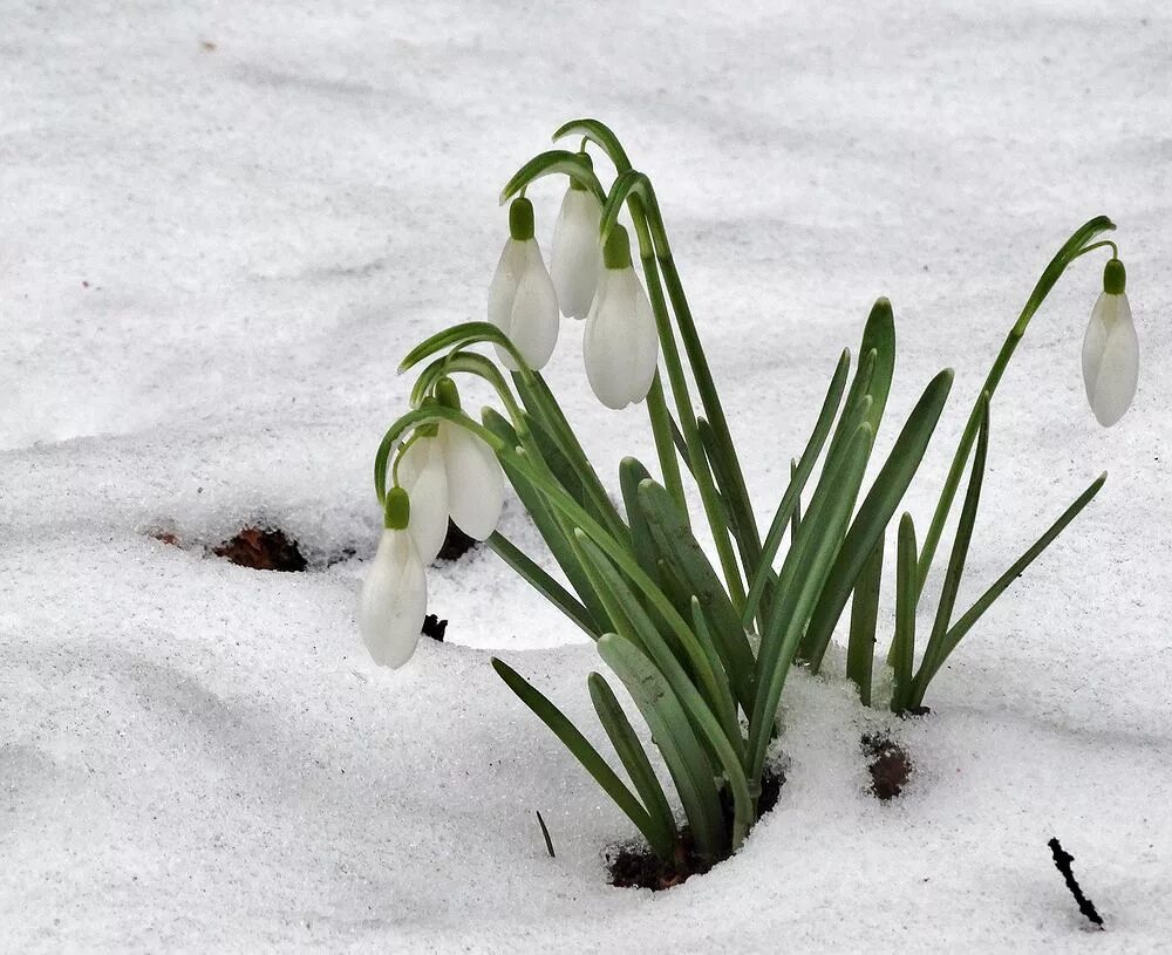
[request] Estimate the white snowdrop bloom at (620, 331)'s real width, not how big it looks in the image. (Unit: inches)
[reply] 0.4 inches
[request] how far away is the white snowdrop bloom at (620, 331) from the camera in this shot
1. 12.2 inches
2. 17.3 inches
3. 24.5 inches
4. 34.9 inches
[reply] 1. 12.2 inches
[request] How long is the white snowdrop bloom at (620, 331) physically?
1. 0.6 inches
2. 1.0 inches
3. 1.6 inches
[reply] 2. 1.0 inches
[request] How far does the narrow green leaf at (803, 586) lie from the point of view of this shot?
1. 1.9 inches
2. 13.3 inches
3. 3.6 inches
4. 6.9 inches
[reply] 2. 13.3 inches
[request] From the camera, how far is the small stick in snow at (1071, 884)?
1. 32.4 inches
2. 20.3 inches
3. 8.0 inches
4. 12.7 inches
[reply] 4. 12.7 inches
